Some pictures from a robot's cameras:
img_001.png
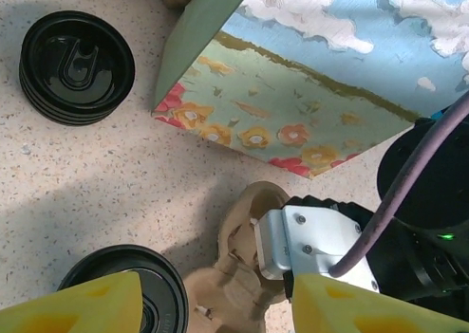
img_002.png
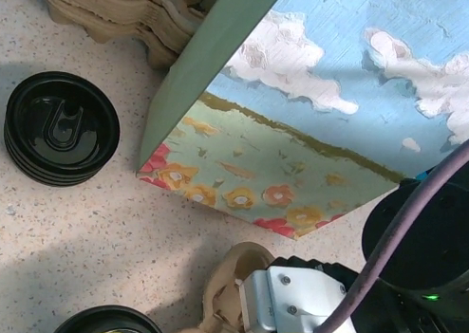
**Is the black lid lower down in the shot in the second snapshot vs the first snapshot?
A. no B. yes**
B

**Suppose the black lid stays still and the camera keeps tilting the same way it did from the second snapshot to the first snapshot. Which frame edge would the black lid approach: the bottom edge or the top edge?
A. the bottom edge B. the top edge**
B

